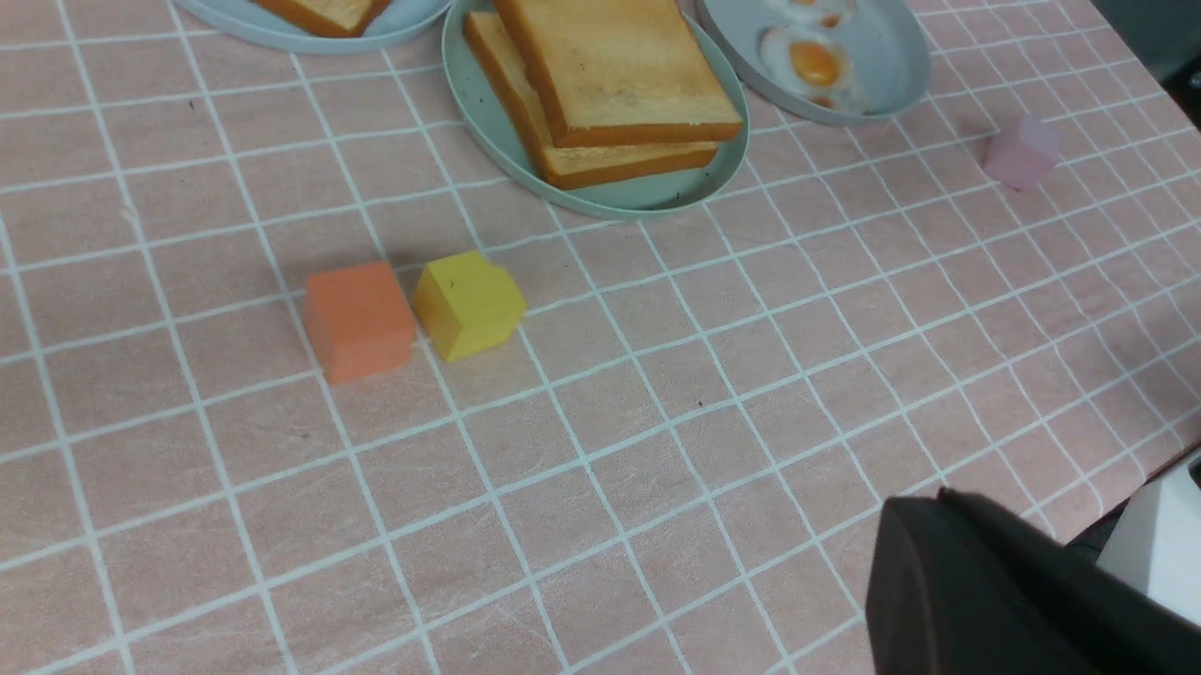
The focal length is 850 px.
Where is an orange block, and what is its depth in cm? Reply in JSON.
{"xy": [360, 324], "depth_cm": 34.8}
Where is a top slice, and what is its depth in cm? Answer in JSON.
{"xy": [619, 73], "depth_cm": 45.9}
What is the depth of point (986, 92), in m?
0.664
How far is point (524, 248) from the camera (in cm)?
43.9
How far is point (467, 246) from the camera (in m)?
0.428
